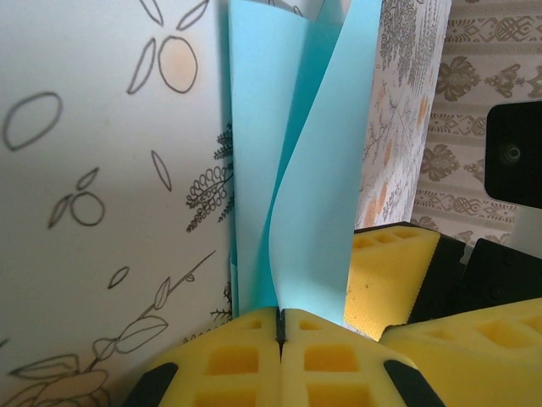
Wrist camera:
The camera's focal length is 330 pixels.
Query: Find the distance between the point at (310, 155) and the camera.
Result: 9.2 centimeters
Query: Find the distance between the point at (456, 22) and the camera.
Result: 50.3 centimeters
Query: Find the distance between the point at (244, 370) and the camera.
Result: 7.1 centimeters
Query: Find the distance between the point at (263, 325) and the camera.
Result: 7.9 centimeters
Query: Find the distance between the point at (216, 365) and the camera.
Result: 7.0 centimeters
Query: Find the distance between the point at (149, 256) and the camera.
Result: 6.0 centimeters
